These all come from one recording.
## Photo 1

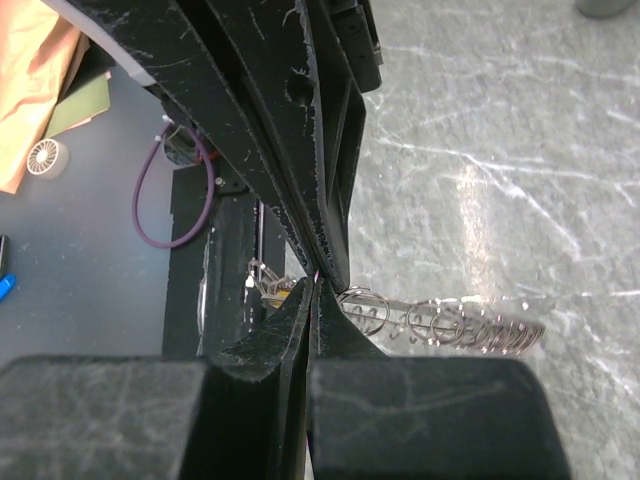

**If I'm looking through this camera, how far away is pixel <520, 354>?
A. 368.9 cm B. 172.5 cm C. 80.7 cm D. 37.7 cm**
D

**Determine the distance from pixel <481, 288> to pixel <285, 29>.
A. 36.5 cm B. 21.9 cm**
A

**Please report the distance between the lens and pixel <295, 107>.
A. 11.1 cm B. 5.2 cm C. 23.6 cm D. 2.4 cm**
A

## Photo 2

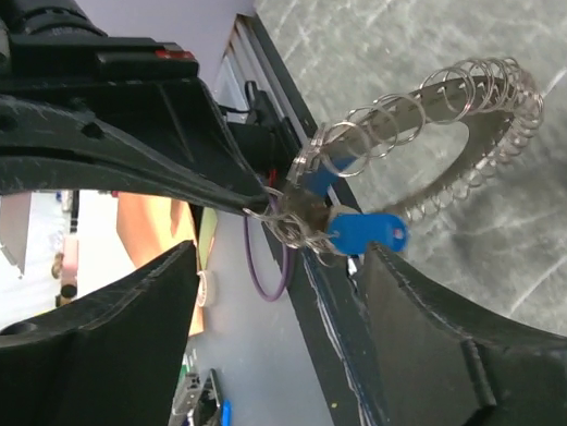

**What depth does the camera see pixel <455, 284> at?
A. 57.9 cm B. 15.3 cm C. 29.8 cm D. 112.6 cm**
C

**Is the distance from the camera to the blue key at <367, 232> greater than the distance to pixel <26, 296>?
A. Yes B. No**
B

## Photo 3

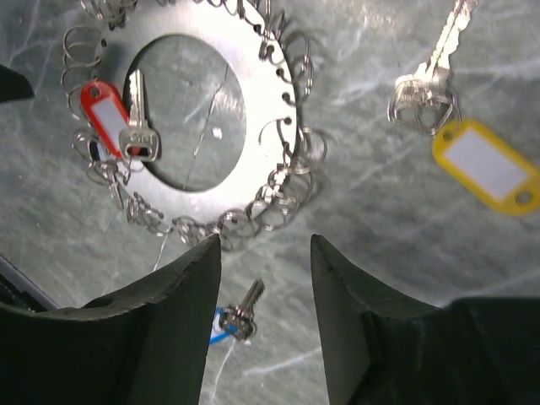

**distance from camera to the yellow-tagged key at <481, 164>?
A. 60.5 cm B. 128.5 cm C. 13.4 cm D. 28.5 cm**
C

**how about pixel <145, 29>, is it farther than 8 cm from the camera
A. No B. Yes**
B

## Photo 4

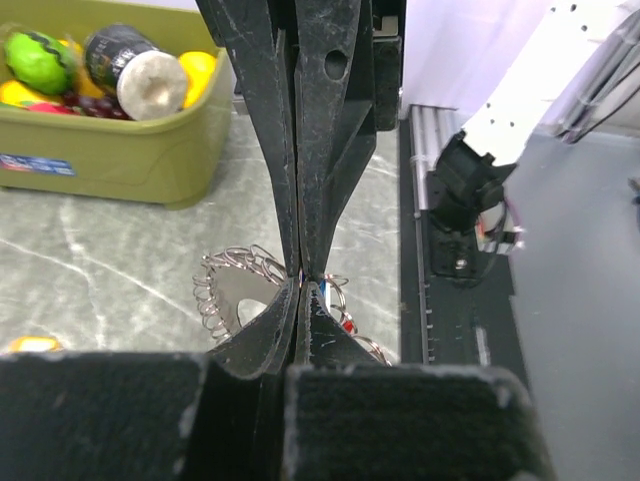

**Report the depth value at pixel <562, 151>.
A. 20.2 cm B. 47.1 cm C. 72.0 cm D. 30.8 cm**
C

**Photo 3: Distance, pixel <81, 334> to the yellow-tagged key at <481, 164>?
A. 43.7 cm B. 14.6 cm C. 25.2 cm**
B

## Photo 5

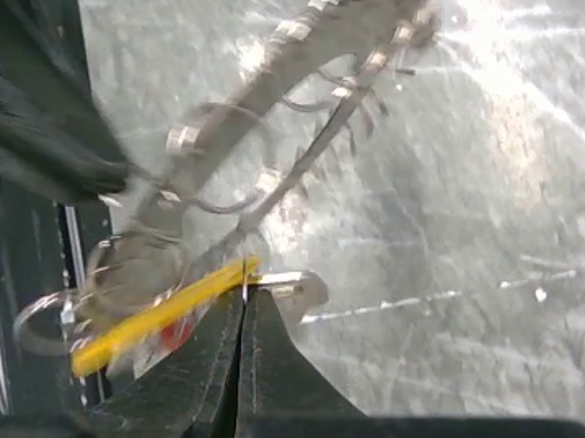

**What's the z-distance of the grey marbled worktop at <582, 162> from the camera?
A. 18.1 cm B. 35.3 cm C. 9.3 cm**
B

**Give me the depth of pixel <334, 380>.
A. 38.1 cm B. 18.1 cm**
A

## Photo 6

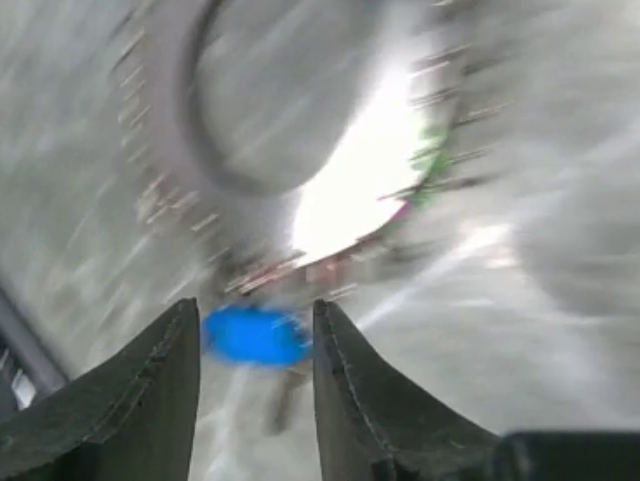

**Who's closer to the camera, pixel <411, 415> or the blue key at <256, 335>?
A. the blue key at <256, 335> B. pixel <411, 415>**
B

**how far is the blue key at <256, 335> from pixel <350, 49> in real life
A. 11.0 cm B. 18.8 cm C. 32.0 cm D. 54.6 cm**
A

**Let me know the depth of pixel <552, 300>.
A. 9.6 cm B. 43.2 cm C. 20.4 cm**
C

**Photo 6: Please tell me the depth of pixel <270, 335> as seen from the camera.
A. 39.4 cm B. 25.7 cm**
B

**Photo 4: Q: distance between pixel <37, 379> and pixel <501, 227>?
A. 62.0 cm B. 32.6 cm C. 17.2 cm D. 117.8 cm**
A

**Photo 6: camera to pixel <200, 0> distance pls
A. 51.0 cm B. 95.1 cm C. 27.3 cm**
C

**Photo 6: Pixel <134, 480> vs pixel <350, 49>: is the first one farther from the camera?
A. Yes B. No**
B

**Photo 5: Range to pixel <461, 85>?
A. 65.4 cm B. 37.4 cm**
B

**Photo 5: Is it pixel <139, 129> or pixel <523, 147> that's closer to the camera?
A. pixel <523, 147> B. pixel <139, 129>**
A

